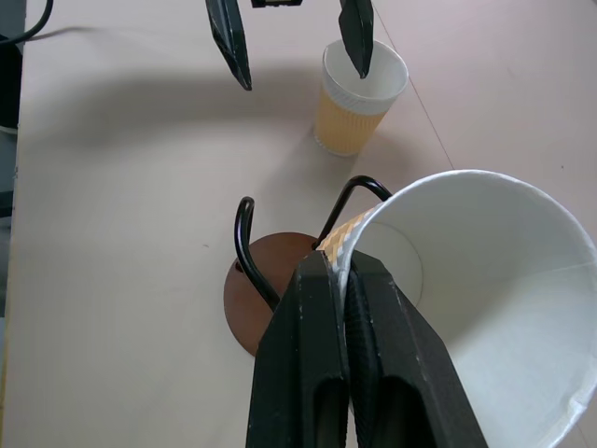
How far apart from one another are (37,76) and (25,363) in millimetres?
256

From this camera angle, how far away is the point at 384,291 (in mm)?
72

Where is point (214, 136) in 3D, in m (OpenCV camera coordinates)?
(-0.074, -0.081, 0.342)

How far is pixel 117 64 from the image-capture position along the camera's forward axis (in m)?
0.359

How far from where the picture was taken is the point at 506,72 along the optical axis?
47.2 centimetres

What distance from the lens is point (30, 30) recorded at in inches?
13.98

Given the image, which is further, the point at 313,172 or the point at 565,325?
the point at 313,172

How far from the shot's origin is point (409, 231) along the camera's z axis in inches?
5.82

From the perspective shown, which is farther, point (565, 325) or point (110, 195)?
point (110, 195)

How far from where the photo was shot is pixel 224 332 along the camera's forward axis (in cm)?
27.1

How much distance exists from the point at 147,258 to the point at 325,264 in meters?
0.236

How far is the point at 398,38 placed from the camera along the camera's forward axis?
0.453 m

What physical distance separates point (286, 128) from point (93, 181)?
17.9 centimetres

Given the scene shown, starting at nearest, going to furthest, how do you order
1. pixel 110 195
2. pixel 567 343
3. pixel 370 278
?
pixel 370 278, pixel 567 343, pixel 110 195

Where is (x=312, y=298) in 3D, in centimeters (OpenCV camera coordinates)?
(0.3, 1.4, 7.0)

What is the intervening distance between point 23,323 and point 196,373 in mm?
125

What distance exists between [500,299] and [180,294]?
22.1 centimetres

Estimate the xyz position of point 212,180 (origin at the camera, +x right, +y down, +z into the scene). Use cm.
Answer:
(-7.1, -3.8, 32.2)

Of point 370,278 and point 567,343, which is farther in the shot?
point 567,343

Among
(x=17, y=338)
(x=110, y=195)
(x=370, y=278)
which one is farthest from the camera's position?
(x=110, y=195)

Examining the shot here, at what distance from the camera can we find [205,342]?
0.266 metres

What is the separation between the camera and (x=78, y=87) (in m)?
0.340

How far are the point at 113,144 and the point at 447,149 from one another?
33.0 centimetres
